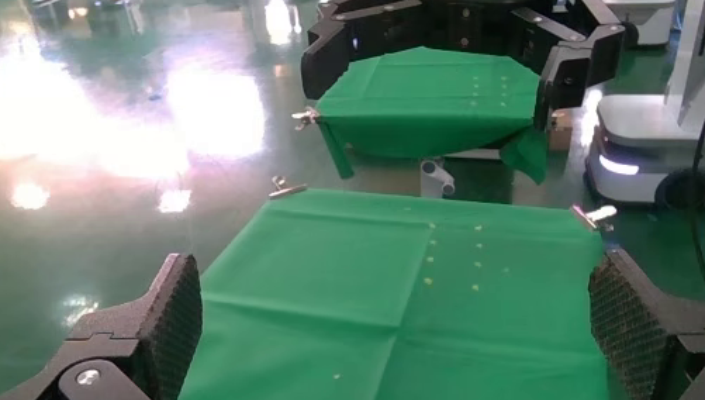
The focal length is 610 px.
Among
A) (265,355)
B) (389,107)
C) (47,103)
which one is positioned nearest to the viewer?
(265,355)

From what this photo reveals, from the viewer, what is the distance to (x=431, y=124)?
55.79 inches

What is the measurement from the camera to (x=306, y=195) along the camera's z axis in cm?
110.0

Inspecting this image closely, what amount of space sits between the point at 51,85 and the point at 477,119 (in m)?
3.052

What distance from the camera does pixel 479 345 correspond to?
2.522 ft

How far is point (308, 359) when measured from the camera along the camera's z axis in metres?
0.757

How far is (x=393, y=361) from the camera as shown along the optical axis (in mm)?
751

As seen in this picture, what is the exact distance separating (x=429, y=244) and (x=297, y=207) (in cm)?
24.4

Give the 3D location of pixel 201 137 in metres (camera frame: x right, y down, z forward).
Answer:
(-0.723, -0.297, 2.972)

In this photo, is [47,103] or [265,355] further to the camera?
[47,103]

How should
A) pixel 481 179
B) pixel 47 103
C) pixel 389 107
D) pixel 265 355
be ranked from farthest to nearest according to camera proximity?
pixel 47 103 → pixel 481 179 → pixel 389 107 → pixel 265 355

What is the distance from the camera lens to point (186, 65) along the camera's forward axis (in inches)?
152.81

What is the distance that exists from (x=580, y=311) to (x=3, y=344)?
1.677 meters

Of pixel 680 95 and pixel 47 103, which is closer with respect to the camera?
pixel 680 95

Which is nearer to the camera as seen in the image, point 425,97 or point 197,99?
point 425,97

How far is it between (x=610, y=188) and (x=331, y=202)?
1.395 m

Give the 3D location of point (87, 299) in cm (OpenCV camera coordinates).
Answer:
(-85.0, 32.0, 195.1)

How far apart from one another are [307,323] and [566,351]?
0.335 m

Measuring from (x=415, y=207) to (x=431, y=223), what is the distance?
5.4cm

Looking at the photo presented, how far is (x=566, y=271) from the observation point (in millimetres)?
889

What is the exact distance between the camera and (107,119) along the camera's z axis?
3.184 m

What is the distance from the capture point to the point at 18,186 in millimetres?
2585

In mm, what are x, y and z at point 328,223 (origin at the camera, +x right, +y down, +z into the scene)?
(-40, 40, 1022)
